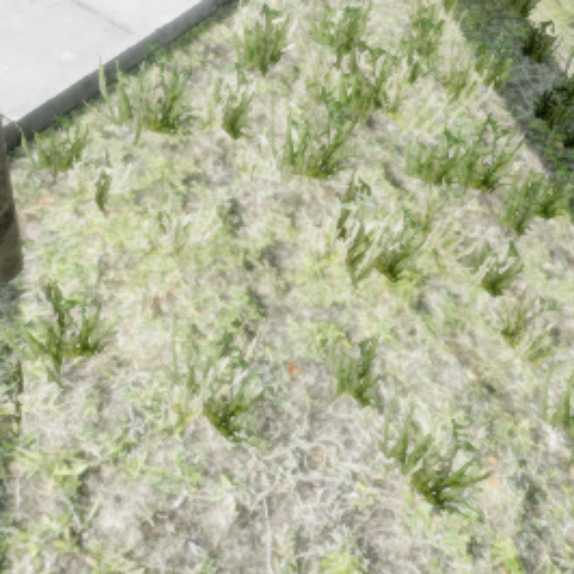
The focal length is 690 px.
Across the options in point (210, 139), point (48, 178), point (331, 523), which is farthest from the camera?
point (210, 139)

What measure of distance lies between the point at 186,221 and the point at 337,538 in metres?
1.30

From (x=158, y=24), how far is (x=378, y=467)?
2.52m

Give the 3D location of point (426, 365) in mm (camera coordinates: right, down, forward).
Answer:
(592, 305, 2937)

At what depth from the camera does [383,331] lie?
3.00m

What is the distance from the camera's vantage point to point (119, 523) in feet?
8.14

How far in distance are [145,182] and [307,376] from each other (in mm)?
1173

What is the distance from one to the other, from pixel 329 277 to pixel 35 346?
1169 mm

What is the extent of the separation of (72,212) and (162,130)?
2.03 feet

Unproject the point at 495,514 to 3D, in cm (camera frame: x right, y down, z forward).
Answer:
(77, 80, 265)

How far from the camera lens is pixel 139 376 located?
275 centimetres

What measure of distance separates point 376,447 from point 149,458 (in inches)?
31.5

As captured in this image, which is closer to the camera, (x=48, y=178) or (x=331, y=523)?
(x=331, y=523)

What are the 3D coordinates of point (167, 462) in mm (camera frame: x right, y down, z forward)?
(-380, 558, 2600)

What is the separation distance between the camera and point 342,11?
3.81m

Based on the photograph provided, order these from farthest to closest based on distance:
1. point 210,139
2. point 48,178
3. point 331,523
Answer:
point 210,139, point 48,178, point 331,523

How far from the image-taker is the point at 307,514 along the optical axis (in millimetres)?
2566

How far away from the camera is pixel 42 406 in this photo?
261 cm

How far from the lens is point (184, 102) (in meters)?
3.58

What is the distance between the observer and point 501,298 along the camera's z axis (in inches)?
125

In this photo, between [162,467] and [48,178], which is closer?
[162,467]

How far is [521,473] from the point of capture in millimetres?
2743
